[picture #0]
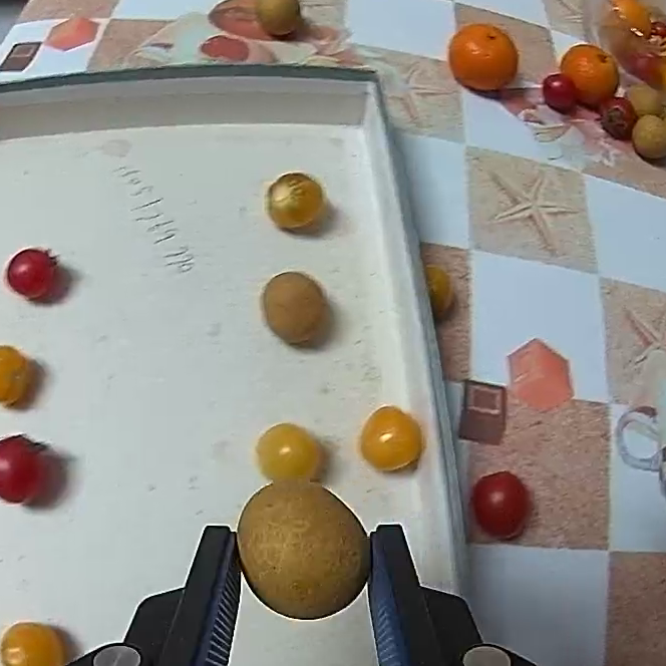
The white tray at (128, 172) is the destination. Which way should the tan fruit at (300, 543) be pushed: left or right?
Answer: Left.
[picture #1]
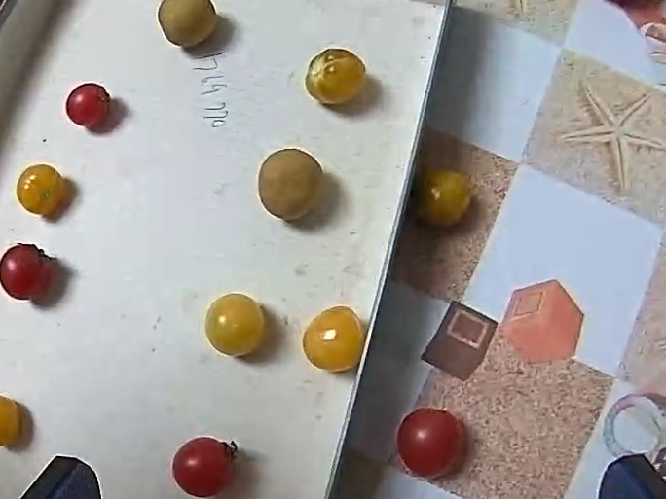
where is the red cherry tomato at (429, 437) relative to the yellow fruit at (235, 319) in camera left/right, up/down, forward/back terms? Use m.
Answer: Right 0.066 m, down 0.039 m, back 0.011 m.
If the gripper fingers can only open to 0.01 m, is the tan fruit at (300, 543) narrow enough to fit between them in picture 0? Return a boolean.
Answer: False
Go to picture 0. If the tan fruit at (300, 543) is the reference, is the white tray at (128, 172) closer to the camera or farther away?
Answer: Farther.
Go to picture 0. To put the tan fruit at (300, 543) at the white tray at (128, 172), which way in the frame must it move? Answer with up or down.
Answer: Up.
